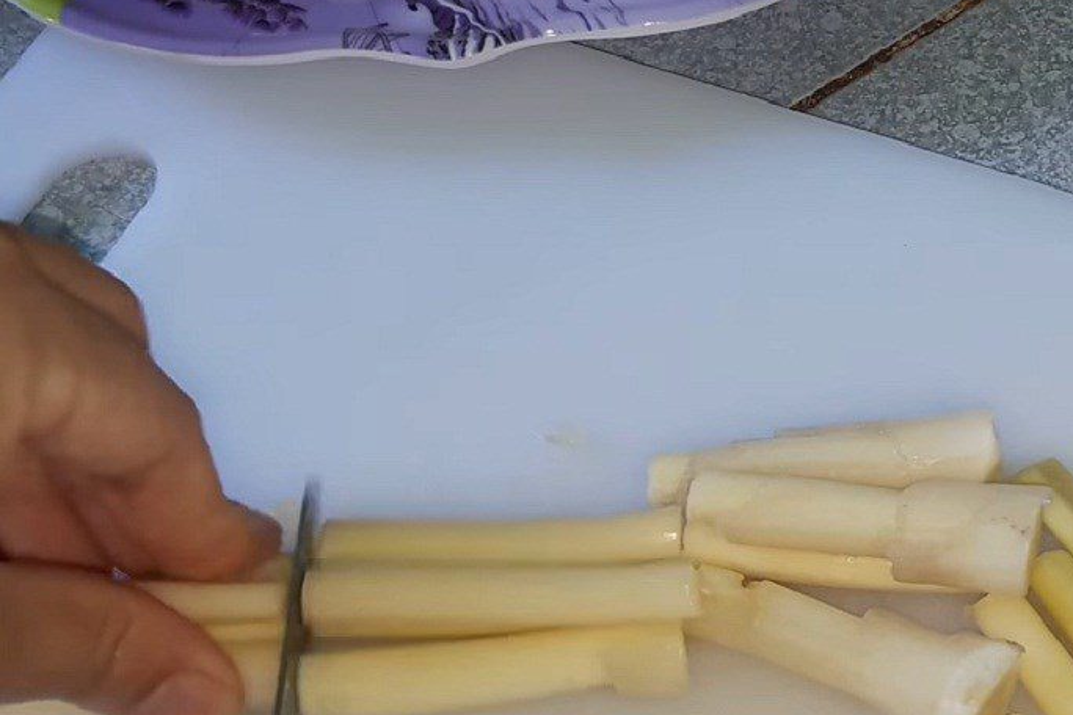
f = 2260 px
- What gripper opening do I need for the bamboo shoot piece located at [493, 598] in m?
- approx. 0.009 metres
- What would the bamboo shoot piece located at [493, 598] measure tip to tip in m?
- approx. 0.054 metres
